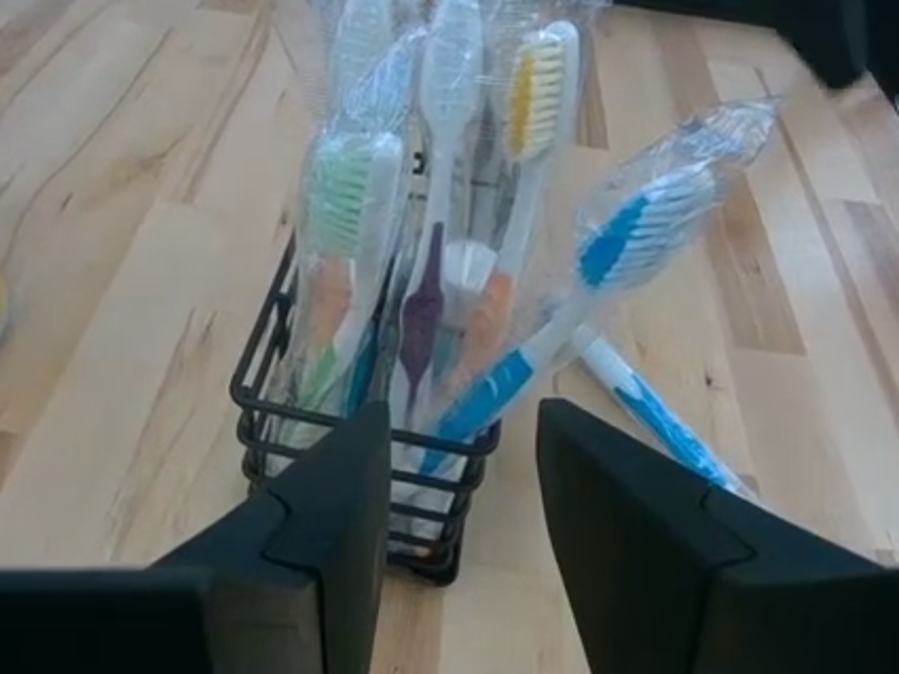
Query: Would moving the gripper 1.4 inches in its pointing direction leave it still before the toothbrush seen at <453, 53>?
Result: yes
Query: Tell me the horizontal and vertical moves to align the end effector with the toothbrush seen at <453, 53>.
Result: 0.0 inches left / 2.2 inches up
